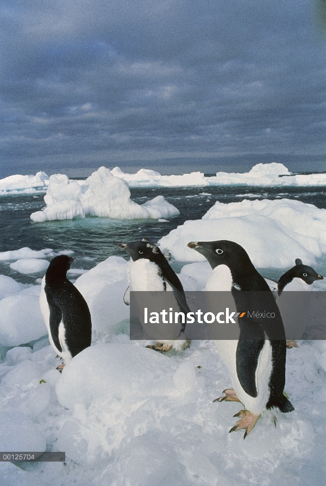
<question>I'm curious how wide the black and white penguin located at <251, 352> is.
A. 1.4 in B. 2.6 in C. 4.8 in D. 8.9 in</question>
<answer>D</answer>
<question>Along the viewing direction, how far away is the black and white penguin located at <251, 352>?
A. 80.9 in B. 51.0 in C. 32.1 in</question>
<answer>B</answer>
